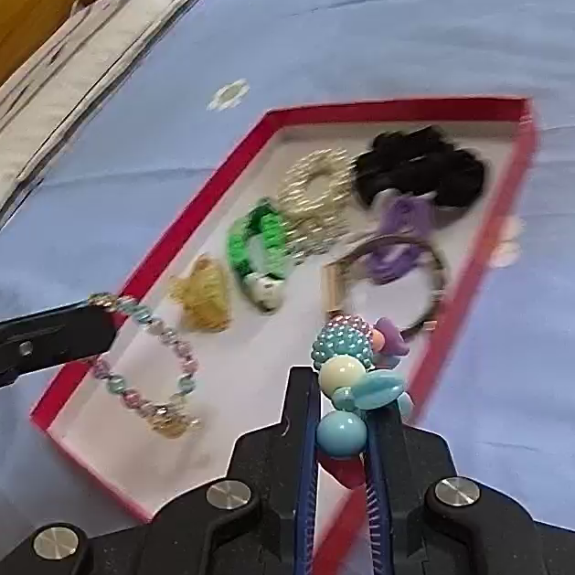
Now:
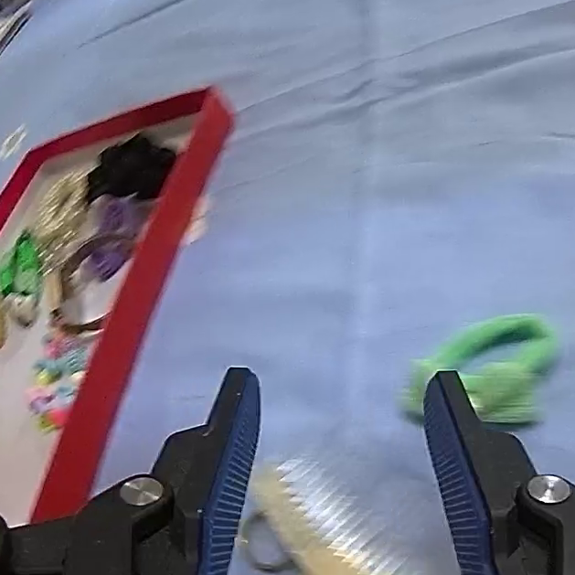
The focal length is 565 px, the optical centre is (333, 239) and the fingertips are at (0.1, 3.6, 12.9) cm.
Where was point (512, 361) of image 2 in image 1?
out of view
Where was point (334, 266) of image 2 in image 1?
out of view
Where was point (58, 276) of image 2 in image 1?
[336, 268]
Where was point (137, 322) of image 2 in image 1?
[444, 345]
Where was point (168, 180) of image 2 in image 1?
[485, 192]
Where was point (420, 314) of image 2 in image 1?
out of view
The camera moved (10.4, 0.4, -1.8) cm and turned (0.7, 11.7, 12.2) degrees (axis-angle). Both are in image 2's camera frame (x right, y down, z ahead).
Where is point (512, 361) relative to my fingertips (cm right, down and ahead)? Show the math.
Same point in image 1: out of view, so can't triangulate
Depth: about 17.3 cm
Right of the camera: about 5.8 cm
Down from the camera: about 3.9 cm
From the fingertips = (right, down, depth) - fingertips = (5.8, 3.9, 17.3) - (0.1, 3.6, 12.9) = (5.7, 0.3, 4.4) cm
Between the fingers? no
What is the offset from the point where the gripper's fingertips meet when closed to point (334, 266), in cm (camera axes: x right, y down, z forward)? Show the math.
Same point in image 1: out of view, so can't triangulate
Depth: about 24.6 cm
Right of the camera = (x - centre x) * depth / focal length = (334 - 333) * 24.6 / 565 = 0.0 cm
Down from the camera = (y - centre y) * depth / focal length = (266 - 239) * 24.6 / 565 = 1.2 cm
From the fingertips = (right, down, depth) - fingertips = (0.0, 1.2, 24.6) - (0.1, 3.6, 12.9) = (-0.1, -2.4, 11.7) cm
Between the fingers? no
